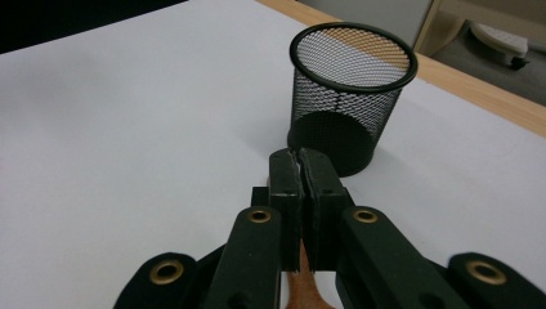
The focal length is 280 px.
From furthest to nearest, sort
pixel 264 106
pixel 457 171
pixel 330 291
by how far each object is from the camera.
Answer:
pixel 264 106
pixel 457 171
pixel 330 291

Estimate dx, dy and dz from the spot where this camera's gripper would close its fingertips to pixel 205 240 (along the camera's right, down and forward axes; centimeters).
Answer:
(-5.8, 5.5, 9.6)

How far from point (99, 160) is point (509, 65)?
6.349 feet

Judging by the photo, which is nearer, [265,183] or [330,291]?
[330,291]

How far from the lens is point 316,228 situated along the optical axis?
0.077 m

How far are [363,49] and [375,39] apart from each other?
0.012 m

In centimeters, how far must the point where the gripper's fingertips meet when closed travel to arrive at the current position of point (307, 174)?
2.6

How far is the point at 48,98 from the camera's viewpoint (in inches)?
12.10

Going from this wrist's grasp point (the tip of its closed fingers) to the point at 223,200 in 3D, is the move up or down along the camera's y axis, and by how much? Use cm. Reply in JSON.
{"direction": "down", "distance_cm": 2.9}

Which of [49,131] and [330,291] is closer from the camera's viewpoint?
[330,291]

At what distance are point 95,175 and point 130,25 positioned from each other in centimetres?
28.9

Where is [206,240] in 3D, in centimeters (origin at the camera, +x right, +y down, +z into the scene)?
(-4.8, 6.3, 20.8)

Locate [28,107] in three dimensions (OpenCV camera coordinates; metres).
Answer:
(-0.259, -0.051, 0.296)

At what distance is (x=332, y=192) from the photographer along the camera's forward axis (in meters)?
0.075

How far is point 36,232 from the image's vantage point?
0.207 m

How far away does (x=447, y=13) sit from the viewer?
1.203 metres

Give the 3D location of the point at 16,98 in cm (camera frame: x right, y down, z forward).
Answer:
(-28.1, -6.2, 30.5)

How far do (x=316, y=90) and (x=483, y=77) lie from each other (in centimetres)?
163.9

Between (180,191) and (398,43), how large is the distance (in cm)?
20.8

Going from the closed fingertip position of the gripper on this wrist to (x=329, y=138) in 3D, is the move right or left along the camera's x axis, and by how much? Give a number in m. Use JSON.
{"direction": "right", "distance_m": 0.035}

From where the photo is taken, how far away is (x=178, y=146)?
0.268m

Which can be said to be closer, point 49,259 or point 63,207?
point 49,259

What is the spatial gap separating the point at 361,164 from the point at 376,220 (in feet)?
0.608

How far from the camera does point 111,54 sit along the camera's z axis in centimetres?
36.9

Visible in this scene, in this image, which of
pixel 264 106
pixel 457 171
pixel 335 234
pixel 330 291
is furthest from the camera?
pixel 264 106

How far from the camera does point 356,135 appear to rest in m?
0.212

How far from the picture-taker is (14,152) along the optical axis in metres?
0.256
